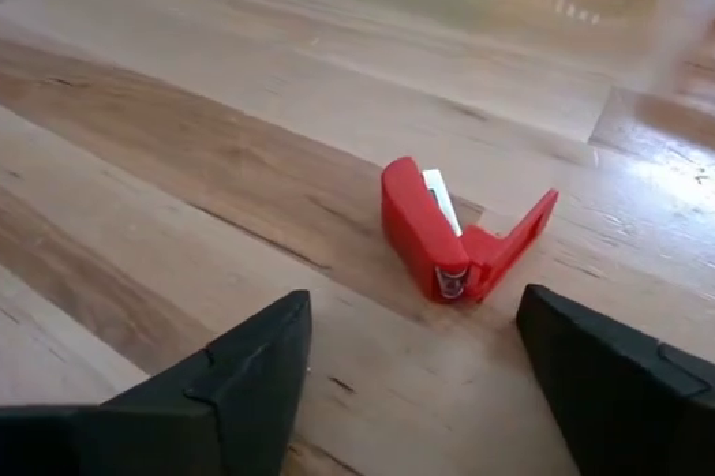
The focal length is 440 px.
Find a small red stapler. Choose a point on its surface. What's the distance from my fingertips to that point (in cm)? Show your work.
Where the fingertips would meet: pixel (427, 306), depth ≈ 10.9 cm
Small red stapler: pixel (450, 244), depth ≈ 10.1 cm
Forward = object depth - fingertip depth = 10.1 - 10.9 = -0.8 cm
Right of the fingertips ≈ 0.5 cm
Down from the fingertips ≈ -1.5 cm
Total distance = sqrt(forward^2 + right^2 + down^2) = sqrt((-0.8)^2 + 0.5^2 + (-1.5)^2) = 1.8 cm
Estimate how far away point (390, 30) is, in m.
0.204
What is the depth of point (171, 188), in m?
0.141
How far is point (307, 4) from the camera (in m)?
0.220
